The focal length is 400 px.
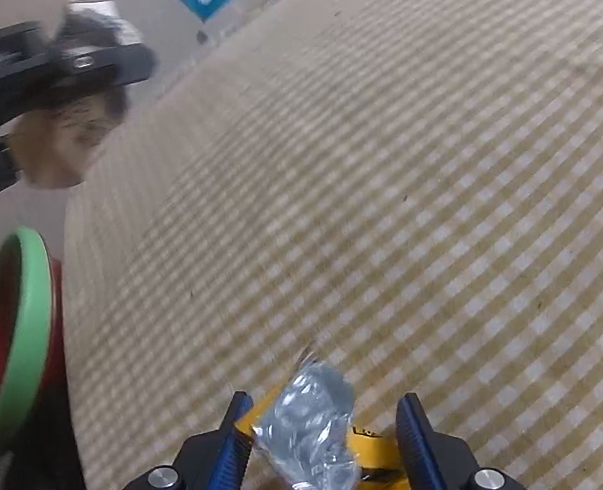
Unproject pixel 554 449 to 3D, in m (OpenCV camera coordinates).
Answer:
(0.076, 0.059, 0.088)

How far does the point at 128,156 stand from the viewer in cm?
32.6

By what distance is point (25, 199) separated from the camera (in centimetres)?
50.1

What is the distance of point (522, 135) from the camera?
0.145 m

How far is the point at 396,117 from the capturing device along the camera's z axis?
0.603ft

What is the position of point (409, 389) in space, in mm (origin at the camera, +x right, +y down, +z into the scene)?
(36, 48, 122)

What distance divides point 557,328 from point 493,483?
2.53 inches

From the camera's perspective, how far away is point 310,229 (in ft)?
0.579

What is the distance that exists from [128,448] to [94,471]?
1.53 inches

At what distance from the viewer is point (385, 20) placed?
0.234 meters

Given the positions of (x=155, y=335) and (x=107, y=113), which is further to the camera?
(x=155, y=335)

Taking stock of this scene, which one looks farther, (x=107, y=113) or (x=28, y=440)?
(x=28, y=440)

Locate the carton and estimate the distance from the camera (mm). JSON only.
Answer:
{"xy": [67, 143], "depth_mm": 139}

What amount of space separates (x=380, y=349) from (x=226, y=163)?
0.153 m

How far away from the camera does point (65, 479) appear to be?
0.614ft

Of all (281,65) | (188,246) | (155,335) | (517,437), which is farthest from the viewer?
(281,65)

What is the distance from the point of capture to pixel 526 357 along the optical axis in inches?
4.20

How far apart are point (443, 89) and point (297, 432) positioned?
170mm
